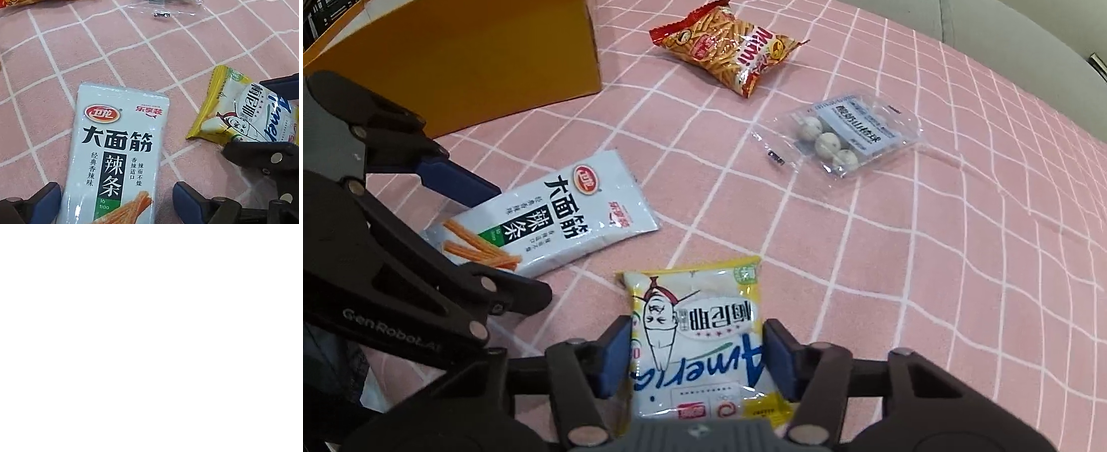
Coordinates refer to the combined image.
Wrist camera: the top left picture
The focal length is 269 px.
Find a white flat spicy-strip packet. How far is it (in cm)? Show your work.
Pixel: (112, 172)
Edges: (67, 175), (155, 185)
Span in pixels = √((155 − 67)² + (185 − 175)²) = 89 px
Actual span ≈ 5.2 cm
Distance from the camera = focal length × actual span / span in pixels = 269 × 5.2 / 89 = 15.7 cm
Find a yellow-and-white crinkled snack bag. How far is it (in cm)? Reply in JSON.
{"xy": [241, 114], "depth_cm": 16.5}
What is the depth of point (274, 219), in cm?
7.6
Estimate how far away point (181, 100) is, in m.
0.191
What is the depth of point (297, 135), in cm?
16.4
